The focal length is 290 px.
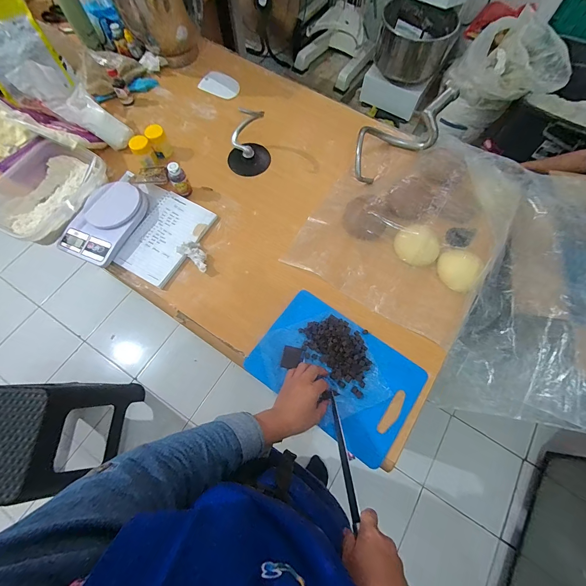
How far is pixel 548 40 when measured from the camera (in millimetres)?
1190

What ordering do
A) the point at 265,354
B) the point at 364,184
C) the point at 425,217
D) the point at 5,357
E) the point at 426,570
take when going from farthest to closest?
the point at 5,357
the point at 426,570
the point at 364,184
the point at 425,217
the point at 265,354

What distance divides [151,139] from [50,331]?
1147 millimetres

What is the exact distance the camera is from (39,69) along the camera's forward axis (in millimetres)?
686

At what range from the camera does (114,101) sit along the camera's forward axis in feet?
2.683

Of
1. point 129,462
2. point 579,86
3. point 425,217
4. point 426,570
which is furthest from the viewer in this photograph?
point 579,86

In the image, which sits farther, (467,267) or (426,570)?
(426,570)

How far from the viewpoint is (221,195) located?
716 mm

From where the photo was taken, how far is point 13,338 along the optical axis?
4.279ft

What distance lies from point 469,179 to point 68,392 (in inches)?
46.68

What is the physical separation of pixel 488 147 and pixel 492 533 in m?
1.727

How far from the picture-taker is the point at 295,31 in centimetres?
180.5

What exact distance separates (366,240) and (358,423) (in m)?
0.368

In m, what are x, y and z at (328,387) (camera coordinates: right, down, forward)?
(0.066, 0.174, 0.542)

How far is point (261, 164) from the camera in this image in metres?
0.752

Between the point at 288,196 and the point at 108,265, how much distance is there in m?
0.439

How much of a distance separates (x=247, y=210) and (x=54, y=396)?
2.411ft

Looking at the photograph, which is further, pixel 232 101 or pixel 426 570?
pixel 426 570

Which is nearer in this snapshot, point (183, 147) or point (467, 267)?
point (467, 267)

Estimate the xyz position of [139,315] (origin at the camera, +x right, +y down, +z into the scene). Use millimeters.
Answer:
(-752, 111, 1434)

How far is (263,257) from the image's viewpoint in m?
0.655

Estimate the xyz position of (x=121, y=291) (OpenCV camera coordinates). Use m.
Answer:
(-0.824, -0.008, 1.409)

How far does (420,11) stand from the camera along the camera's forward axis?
138.6 centimetres
